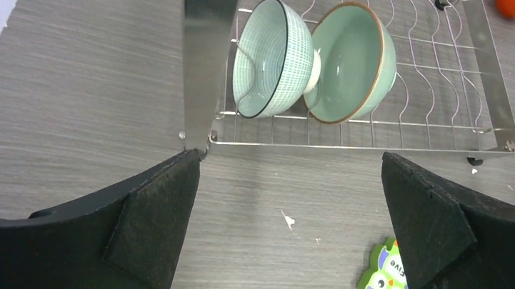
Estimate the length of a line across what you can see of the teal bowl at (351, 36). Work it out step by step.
True size ≈ 11.2 cm
Edges: (345, 120), (361, 3)
Size in the image = √((361 − 345)² + (120 − 3)²) = 118 px
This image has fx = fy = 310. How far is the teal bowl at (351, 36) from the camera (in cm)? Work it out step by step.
Depth = focal length × true size / size in the image = 310 × 11.2 / 118 = 29.4 cm
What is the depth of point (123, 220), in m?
0.081
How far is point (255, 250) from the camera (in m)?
0.318
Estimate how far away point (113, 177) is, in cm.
30.0
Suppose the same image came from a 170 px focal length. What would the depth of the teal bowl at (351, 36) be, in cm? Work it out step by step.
Depth = focal length × true size / size in the image = 170 × 11.2 / 118 = 16.1 cm
